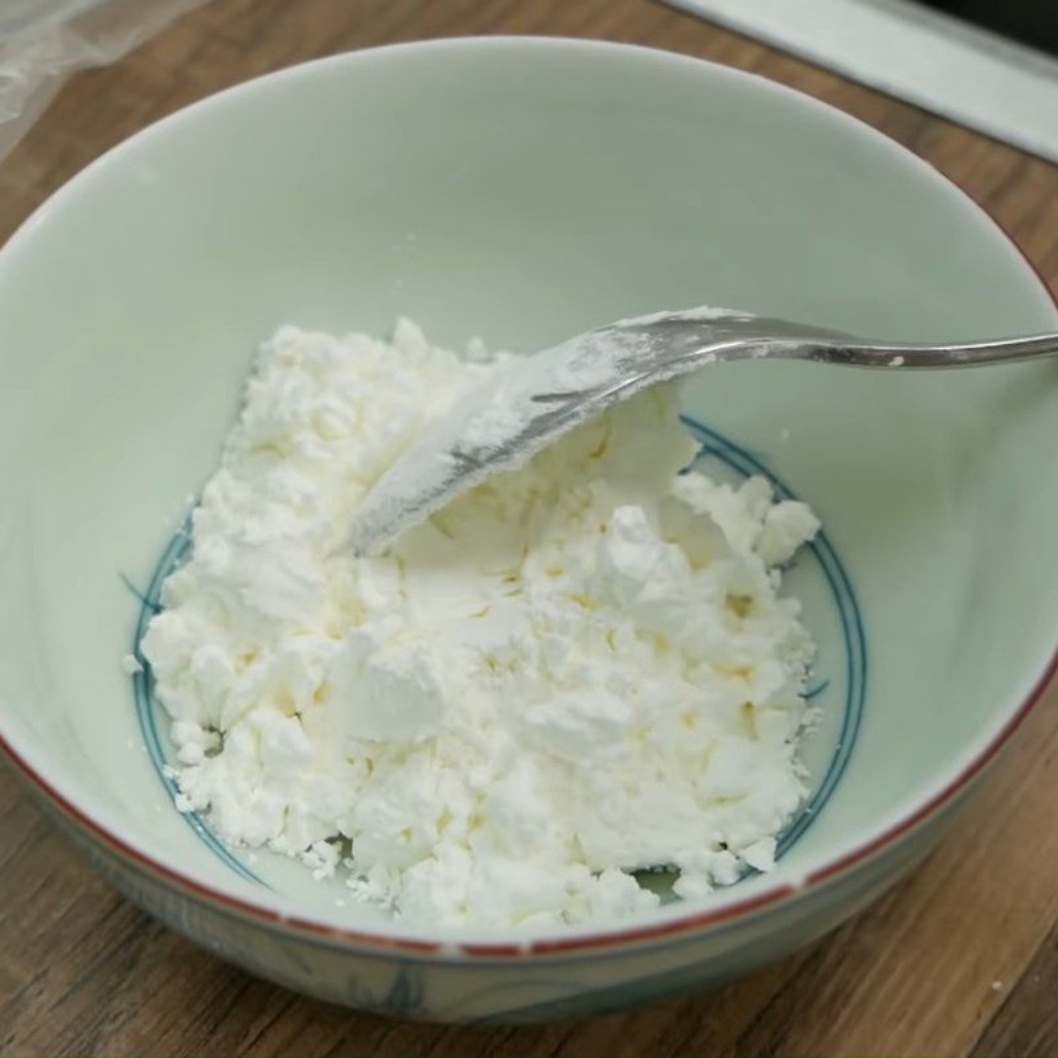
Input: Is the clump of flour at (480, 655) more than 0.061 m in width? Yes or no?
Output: yes
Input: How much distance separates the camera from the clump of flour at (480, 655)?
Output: about 0.291 m
